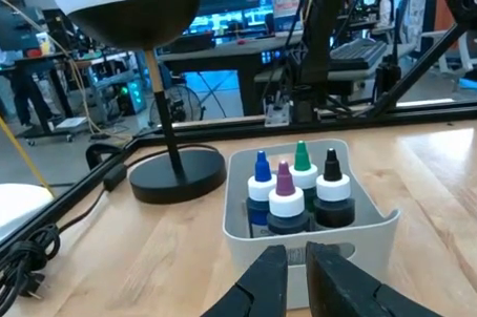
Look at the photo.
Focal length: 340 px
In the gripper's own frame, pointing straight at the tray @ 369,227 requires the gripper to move down.
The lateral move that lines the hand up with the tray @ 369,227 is 7cm right.
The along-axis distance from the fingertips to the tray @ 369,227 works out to 13cm.
